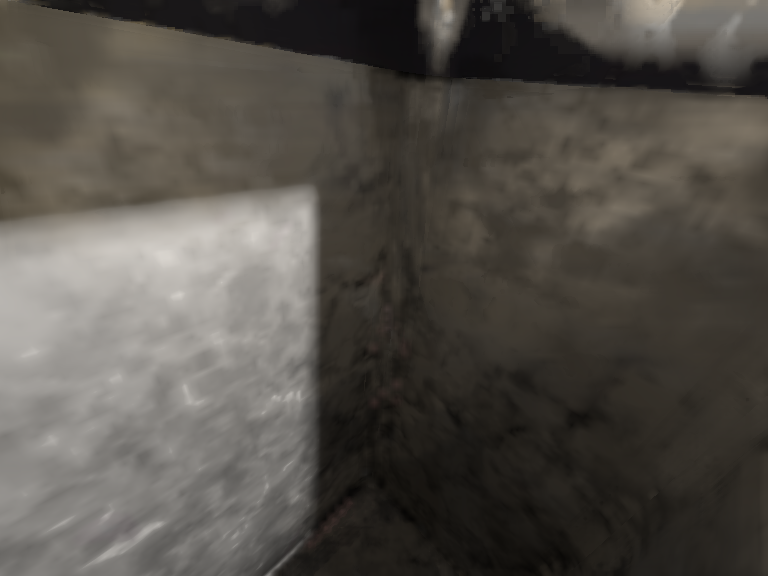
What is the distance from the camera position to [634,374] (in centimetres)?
26.6

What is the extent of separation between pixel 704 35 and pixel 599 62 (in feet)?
0.173

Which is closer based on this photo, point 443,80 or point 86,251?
point 86,251

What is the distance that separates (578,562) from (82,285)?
20.29 inches

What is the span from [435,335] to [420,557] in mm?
411

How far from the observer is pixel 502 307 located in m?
0.333

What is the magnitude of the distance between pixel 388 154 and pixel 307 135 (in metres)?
0.098

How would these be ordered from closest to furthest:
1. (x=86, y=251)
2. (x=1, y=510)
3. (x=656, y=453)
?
(x=86, y=251)
(x=1, y=510)
(x=656, y=453)

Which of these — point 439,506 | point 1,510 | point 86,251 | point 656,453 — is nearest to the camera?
point 86,251

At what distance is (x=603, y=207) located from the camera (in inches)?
9.75

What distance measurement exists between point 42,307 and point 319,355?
23.9cm

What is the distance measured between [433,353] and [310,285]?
19.3 centimetres

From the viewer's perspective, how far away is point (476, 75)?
0.284 meters

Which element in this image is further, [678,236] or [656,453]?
[656,453]

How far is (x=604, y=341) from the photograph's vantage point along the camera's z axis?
274 millimetres

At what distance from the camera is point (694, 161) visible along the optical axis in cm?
20.7

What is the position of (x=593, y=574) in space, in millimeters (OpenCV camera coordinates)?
(209, 286, 320)

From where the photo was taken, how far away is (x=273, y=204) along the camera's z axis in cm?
26.1

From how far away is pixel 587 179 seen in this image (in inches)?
9.83

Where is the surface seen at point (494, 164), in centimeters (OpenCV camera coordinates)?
(10.2, -11.4, 29.7)

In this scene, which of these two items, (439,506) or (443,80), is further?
(439,506)

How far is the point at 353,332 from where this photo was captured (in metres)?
0.409

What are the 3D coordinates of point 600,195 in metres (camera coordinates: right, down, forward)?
(0.166, -0.071, 0.247)
